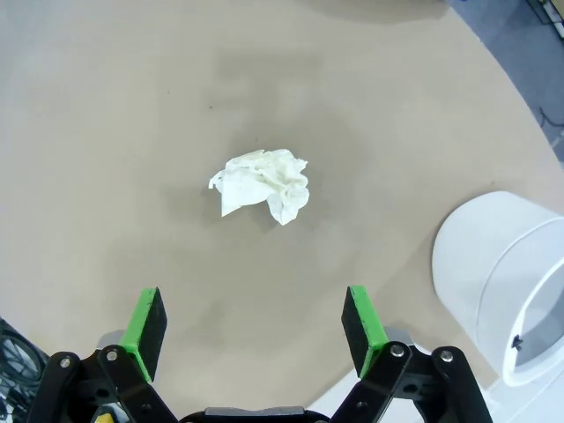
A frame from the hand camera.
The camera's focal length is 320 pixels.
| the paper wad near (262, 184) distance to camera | 23.3cm |
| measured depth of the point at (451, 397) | 7.4cm |
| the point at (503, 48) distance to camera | 101.9cm |
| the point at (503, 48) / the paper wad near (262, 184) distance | 145.8cm |
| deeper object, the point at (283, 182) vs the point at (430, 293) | The point at (430, 293) |
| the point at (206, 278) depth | 29.3cm |
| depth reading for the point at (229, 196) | 22.7cm |
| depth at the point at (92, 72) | 22.1cm |
